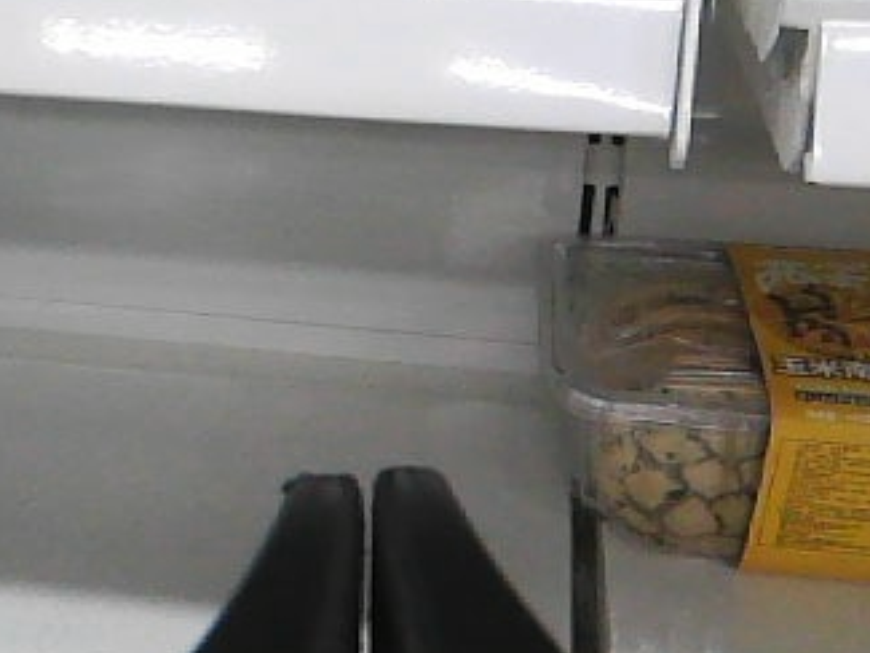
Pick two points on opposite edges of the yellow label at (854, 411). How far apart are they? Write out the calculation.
Actual size ≈ 14.9 cm
Edge pixels: (848, 253), (862, 579)
Size in the image = √((862 − 848)² + (579 − 253)²) = 326 px
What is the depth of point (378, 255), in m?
0.680
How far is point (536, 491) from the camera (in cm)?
60.6
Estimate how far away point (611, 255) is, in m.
0.631
